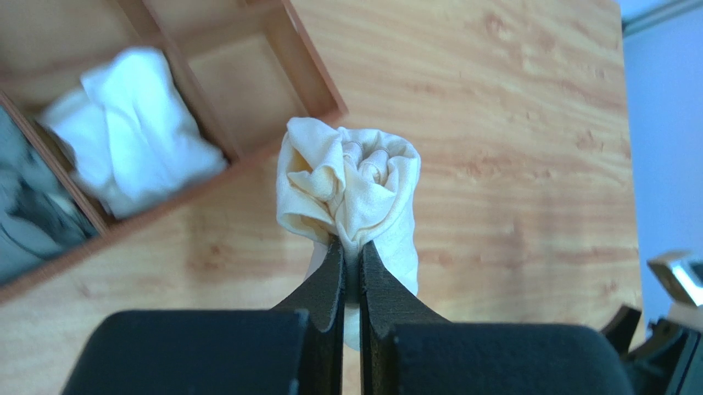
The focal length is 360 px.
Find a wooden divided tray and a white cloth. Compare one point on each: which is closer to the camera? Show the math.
Wooden divided tray: at (252, 80), depth ≈ 27.6 cm
White cloth: at (347, 176), depth ≈ 13.0 cm
Compare the depths: 13.0 < 27.6
Closer to the camera: white cloth
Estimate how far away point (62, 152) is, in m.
0.192
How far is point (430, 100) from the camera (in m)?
0.378
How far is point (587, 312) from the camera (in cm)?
50.6
